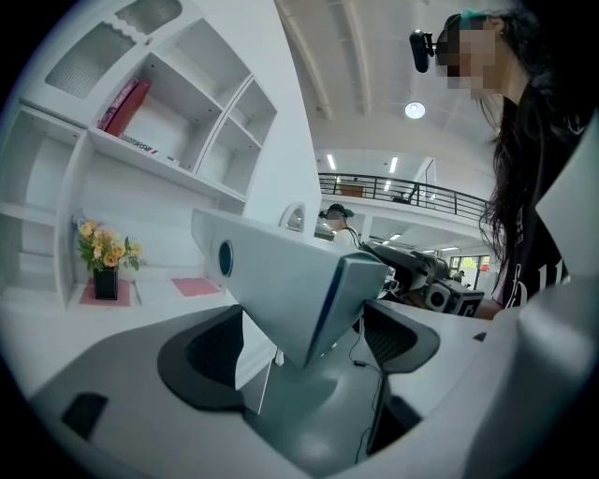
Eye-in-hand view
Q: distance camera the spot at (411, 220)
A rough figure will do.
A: 352 cm
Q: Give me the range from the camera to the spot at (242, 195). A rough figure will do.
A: 70 cm
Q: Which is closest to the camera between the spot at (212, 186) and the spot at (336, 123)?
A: the spot at (212, 186)
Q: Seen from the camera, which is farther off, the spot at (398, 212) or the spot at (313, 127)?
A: the spot at (313, 127)
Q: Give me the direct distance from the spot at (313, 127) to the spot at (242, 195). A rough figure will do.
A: 583 cm
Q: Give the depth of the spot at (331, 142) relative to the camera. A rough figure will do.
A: 476 cm
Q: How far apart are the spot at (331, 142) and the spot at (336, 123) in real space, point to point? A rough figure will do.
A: 79 cm
